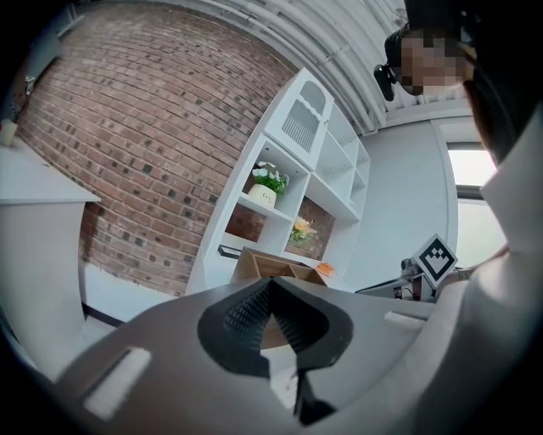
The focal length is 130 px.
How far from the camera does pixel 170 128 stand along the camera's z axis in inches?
19.39

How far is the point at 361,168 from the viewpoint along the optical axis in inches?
41.81

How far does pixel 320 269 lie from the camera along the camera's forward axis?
3.111 feet

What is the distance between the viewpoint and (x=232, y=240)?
65.4 cm

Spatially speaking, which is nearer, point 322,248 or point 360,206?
point 360,206

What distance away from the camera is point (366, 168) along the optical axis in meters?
1.032

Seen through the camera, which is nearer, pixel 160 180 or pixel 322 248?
pixel 160 180

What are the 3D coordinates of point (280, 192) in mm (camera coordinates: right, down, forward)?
(42, -102, 582)

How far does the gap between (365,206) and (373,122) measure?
1120mm

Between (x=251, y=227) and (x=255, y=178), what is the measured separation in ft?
1.178

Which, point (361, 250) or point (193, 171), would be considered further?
point (361, 250)

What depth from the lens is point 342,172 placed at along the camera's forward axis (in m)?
0.903

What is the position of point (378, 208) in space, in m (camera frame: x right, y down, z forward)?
(1.101, -0.062, 1.086)

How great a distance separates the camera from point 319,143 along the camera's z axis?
595mm

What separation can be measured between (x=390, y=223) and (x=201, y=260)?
4.856 ft

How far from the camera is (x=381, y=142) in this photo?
124.9cm

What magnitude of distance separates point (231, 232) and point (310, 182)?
540 mm

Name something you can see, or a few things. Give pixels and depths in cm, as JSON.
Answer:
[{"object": "box", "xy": [276, 265], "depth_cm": 26.5}]
